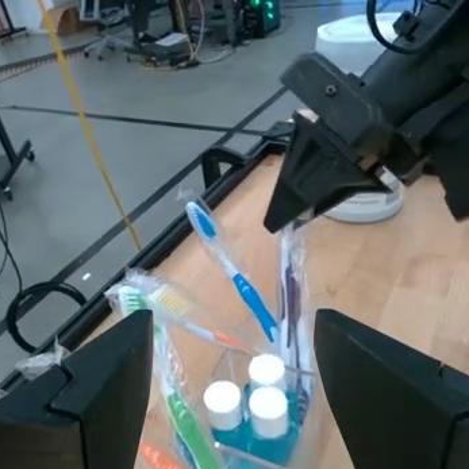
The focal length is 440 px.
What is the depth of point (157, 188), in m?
2.431
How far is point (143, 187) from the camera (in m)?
2.473
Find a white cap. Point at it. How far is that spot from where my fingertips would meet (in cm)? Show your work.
Where the fingertips would meet: at (232, 324), depth ~ 11.0 cm
White cap: at (266, 400), depth ~ 25.6 cm
Forward = object depth - fingertip depth = 25.6 - 11.0 = 14.6 cm
Right of the fingertips ~ 3.4 cm
Down from the fingertips ~ 7.1 cm
Total distance = sqrt(forward**2 + right**2 + down**2) = sqrt(14.6**2 + 3.4**2 + 7.1**2) = 16.6 cm
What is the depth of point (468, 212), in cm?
23.4
